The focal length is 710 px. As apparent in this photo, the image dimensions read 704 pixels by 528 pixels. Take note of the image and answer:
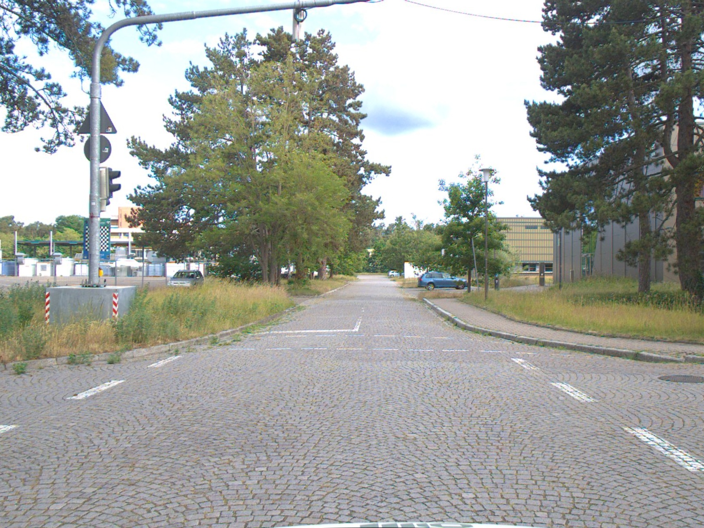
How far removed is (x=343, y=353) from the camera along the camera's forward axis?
13.0 metres

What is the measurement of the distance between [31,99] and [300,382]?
1567cm

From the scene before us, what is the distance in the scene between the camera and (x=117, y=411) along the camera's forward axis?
25.4ft

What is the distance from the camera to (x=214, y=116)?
145ft

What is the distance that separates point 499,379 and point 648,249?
1874cm

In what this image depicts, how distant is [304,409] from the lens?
7.75 meters

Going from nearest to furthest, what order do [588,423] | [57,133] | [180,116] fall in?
[588,423] → [57,133] → [180,116]

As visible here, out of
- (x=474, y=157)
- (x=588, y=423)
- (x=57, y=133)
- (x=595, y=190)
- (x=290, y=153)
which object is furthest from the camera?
(x=290, y=153)

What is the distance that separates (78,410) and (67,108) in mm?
15170

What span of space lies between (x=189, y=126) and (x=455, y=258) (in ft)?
73.9

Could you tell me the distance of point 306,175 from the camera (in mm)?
43750

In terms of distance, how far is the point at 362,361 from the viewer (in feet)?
38.4

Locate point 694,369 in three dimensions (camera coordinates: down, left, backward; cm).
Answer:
(161, -548, -1117)

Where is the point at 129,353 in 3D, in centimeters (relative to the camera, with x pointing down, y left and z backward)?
(152, 397, -1282)

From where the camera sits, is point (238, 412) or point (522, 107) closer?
point (238, 412)

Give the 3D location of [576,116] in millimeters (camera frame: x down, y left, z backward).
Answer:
(-6086, -9696, -30372)

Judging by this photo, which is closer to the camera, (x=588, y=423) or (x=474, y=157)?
(x=588, y=423)

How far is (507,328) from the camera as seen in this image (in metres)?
18.7

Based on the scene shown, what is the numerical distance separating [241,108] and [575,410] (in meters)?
43.4

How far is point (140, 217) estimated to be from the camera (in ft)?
165

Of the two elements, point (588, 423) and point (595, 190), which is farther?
point (595, 190)

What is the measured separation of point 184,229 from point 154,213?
2.58 metres

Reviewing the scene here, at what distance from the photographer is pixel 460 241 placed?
39.0 meters
